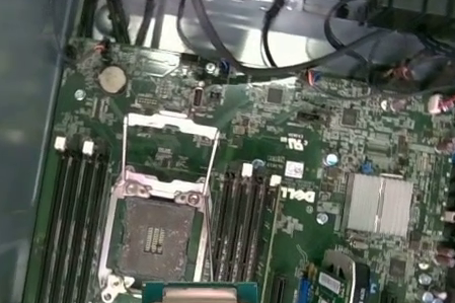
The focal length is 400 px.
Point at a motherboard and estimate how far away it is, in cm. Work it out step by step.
Location: (188, 171)
Edge pixels: (38, 203), (450, 263)
Apparent span = sqrt((450 - 38)^2 + (263 - 203)^2) = 416 px
True span: about 30.7 cm
Depth = focal length * true span / apparent span = 400 * 30.7 / 416 = 29.5 cm
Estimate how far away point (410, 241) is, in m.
0.297
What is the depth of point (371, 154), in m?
0.301
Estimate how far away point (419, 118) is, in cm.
30.2
